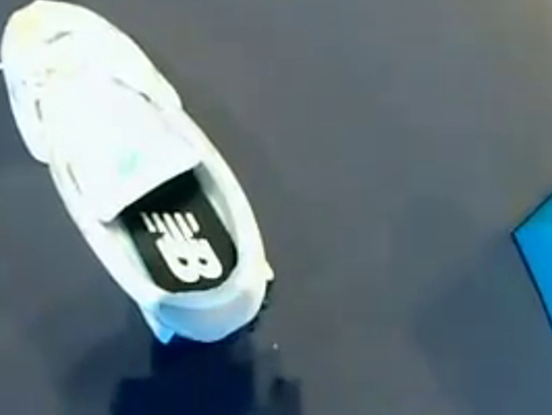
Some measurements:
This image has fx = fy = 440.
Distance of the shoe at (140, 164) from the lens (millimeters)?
roughly 221 mm
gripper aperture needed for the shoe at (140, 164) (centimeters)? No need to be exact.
roughly 9 cm
